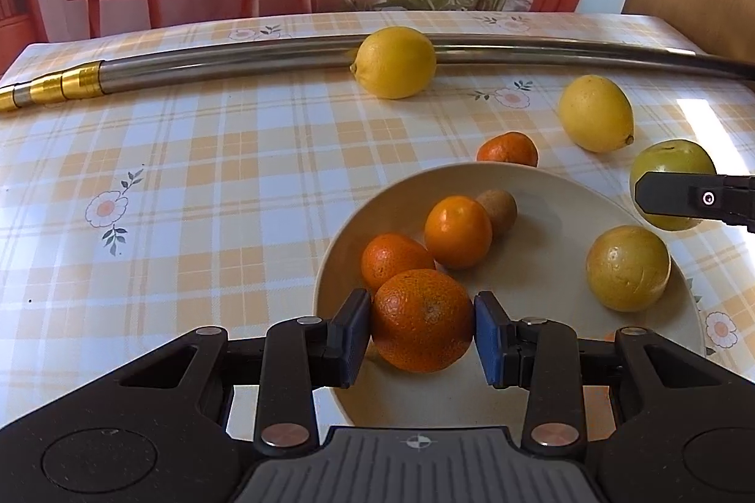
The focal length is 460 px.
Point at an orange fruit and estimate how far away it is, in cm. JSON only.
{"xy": [422, 320], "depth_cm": 13.3}
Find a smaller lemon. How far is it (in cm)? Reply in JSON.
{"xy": [395, 58], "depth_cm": 32.4}
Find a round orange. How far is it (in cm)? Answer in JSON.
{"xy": [389, 254], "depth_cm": 20.7}
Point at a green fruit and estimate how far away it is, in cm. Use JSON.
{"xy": [674, 155], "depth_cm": 19.2}
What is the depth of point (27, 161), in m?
0.26
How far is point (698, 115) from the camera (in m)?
0.41
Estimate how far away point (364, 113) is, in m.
0.34
